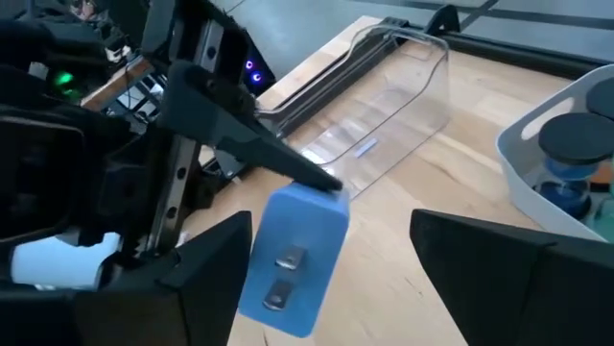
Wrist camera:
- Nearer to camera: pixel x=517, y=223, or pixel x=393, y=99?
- Pixel x=517, y=223
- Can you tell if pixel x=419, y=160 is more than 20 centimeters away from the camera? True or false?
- True
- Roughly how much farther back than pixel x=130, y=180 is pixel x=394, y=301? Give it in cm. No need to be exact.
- Approximately 17 centimeters
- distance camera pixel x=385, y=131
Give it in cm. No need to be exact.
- Approximately 47 centimeters
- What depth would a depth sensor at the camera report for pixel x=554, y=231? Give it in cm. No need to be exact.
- Approximately 28 centimeters
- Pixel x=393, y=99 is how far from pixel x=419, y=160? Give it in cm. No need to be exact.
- Approximately 14 centimeters
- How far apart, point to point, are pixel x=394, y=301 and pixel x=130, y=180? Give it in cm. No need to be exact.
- Approximately 27 centimeters
